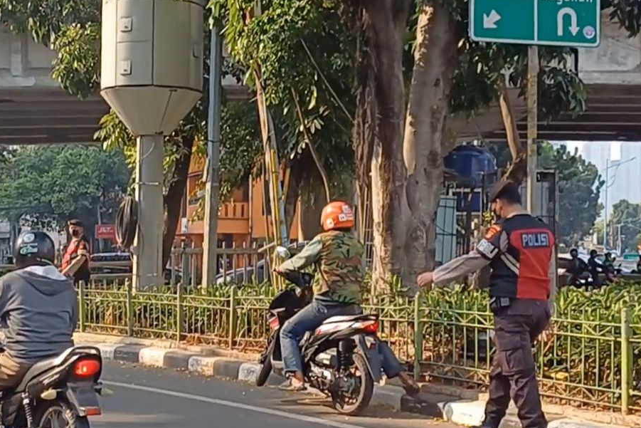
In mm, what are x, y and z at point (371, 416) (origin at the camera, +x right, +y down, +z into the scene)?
(408, 1614, 8712)

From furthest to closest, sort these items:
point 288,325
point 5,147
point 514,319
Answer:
point 5,147 → point 288,325 → point 514,319

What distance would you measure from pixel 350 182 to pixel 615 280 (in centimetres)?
719

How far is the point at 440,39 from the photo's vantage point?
36.4 feet

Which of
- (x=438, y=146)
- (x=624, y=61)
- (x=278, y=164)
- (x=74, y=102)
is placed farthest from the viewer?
(x=74, y=102)

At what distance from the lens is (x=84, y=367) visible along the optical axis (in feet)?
18.8

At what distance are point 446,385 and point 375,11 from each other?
4.08m

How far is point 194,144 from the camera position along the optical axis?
19167 mm

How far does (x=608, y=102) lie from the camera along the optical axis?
950 inches

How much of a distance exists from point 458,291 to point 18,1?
1035 centimetres

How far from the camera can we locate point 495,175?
76.5 feet

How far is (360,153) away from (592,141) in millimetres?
23797

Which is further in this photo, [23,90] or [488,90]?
[23,90]

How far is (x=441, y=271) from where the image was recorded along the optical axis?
702cm

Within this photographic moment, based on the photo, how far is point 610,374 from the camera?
26.1ft

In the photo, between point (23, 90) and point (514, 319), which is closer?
point (514, 319)

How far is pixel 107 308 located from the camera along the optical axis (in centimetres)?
1391

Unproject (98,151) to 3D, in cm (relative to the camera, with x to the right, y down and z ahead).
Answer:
(-1066, -301, 5275)

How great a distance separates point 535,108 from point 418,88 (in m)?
2.79

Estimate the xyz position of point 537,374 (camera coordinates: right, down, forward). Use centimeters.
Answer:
(171, 126, 859)

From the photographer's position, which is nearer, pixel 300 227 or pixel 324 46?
pixel 324 46

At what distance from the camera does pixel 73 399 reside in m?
5.69

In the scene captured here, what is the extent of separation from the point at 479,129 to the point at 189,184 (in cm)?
1546
